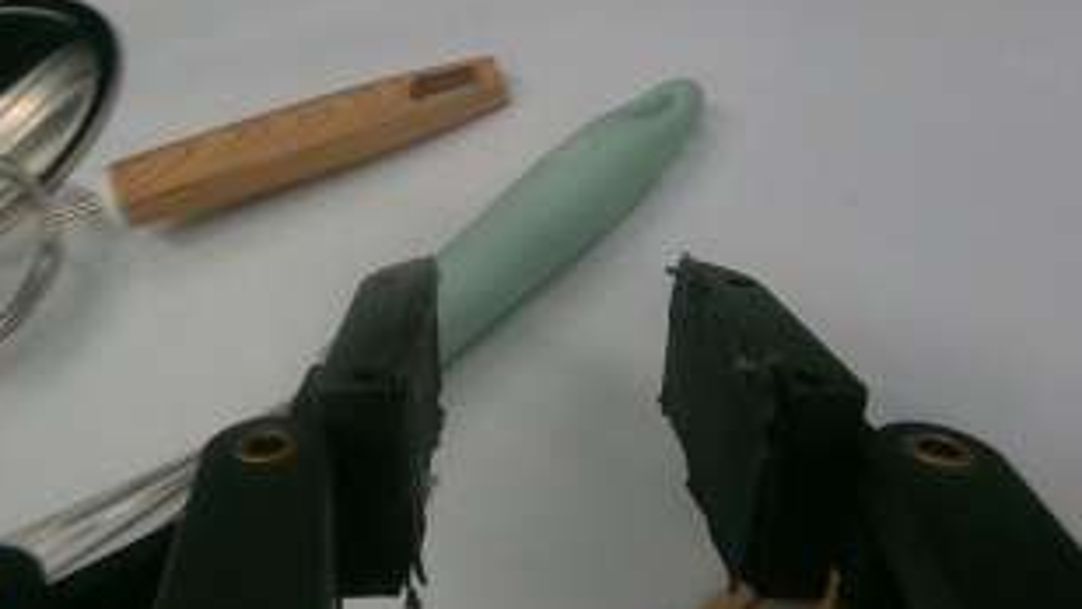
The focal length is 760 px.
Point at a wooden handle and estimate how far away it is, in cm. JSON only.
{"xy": [204, 173], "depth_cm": 21.7}
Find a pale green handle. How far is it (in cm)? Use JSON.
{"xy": [590, 176], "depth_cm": 19.4}
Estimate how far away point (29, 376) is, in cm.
22.2
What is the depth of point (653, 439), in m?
0.175
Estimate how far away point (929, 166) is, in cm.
19.7
